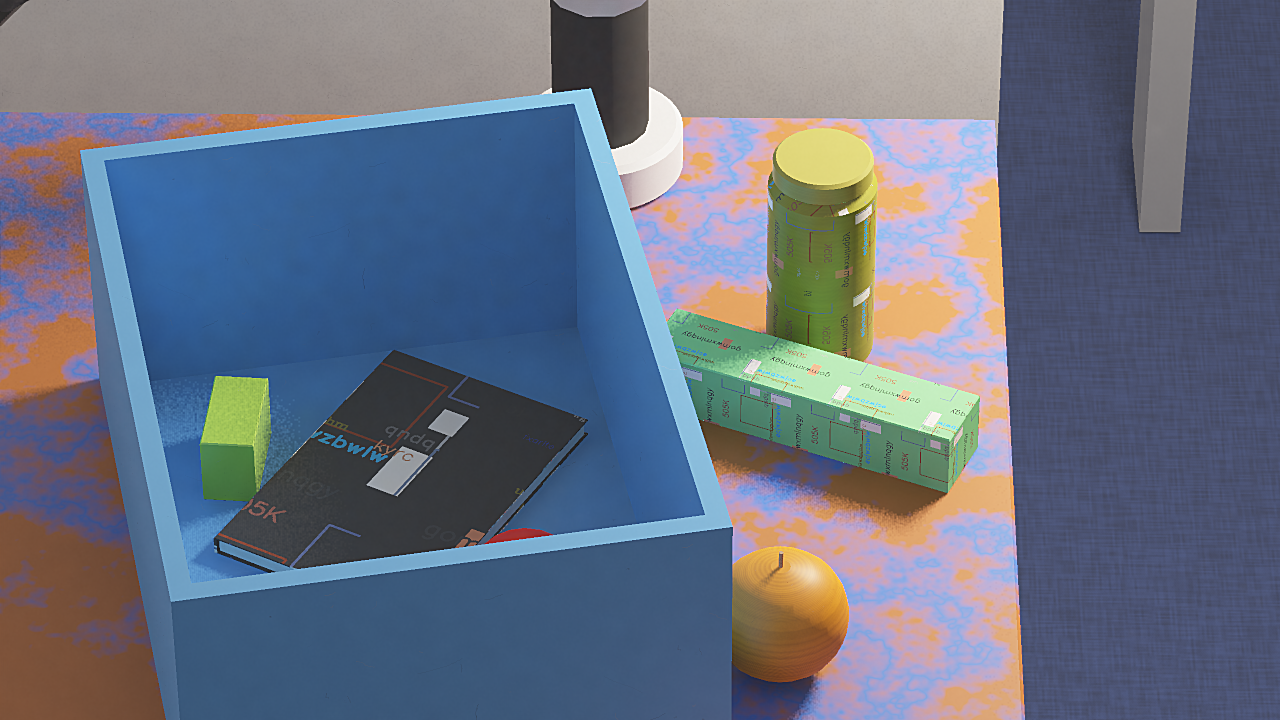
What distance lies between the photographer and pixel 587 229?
3280 mm

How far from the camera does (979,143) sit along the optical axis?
3.52 m

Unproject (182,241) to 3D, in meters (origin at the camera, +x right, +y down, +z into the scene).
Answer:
(-0.267, -0.069, 3.275)

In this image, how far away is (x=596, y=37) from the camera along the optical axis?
3404 mm

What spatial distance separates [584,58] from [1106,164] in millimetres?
1651

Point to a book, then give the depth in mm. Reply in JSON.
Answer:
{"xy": [403, 471], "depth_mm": 3252}

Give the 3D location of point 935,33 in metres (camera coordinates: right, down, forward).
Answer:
(0.193, -0.213, 3.667)

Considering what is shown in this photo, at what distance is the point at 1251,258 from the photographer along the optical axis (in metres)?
4.90

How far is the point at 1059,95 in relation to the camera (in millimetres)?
5084

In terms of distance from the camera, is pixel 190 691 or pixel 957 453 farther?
pixel 957 453

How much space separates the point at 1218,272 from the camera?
488.2 centimetres

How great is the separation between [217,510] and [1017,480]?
1.53 meters

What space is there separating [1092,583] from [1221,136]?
2.050ft

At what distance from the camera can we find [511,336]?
11.045 feet

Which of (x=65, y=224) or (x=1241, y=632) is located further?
(x=1241, y=632)

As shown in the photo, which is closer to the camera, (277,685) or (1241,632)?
(277,685)

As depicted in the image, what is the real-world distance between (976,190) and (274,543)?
54.4cm

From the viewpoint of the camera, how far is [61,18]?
12.051 ft
